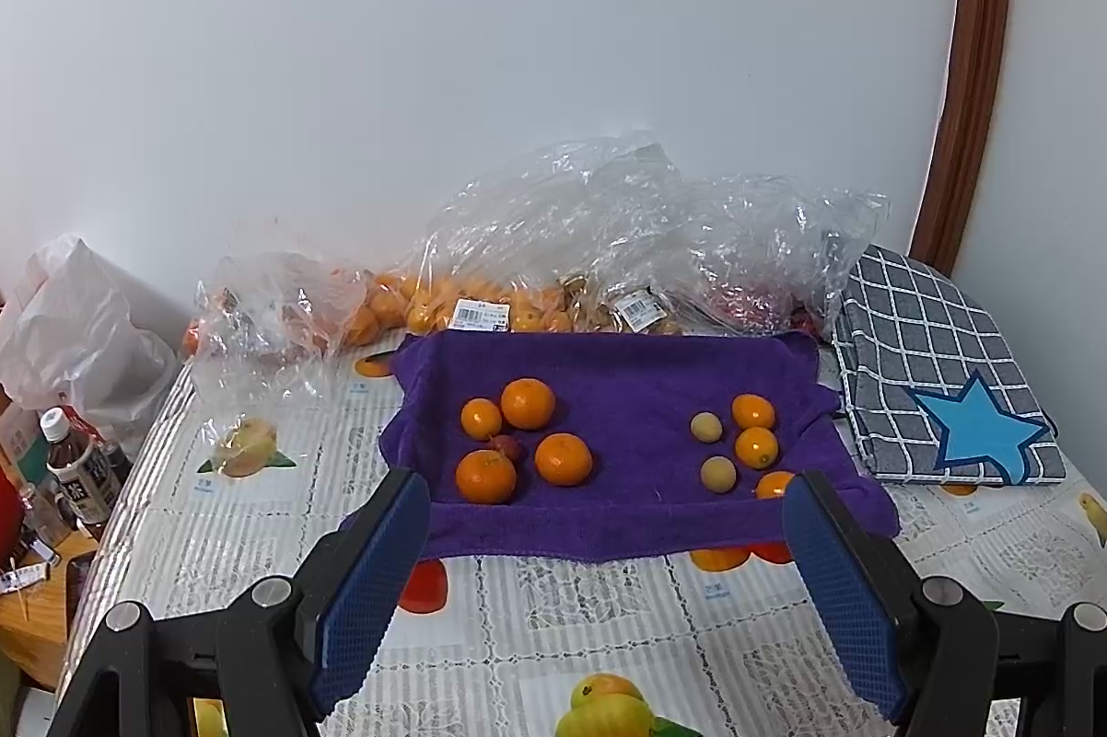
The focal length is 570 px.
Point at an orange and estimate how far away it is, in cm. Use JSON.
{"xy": [562, 459], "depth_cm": 39.6}
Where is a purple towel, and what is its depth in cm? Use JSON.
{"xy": [628, 397], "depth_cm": 49.9}
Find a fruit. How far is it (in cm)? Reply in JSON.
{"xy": [526, 401], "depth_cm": 43.6}
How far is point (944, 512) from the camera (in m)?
0.395
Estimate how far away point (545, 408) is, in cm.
44.4
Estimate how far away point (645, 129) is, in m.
0.617
